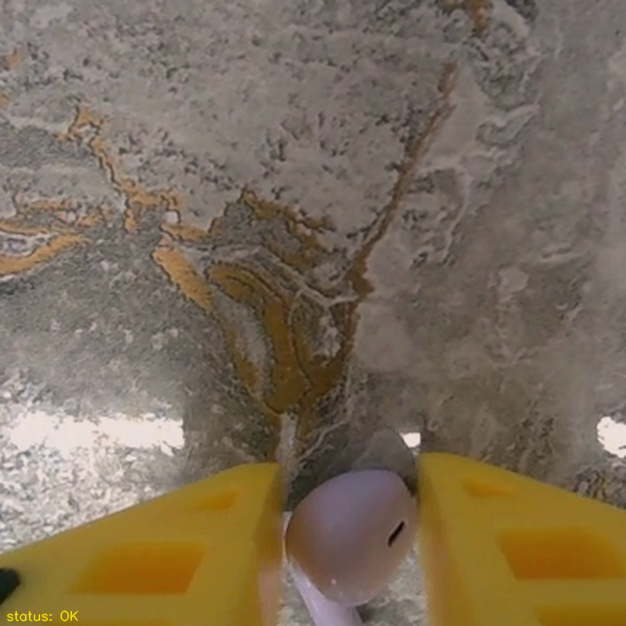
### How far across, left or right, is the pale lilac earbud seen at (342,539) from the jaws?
That's 0.001 m to the left.

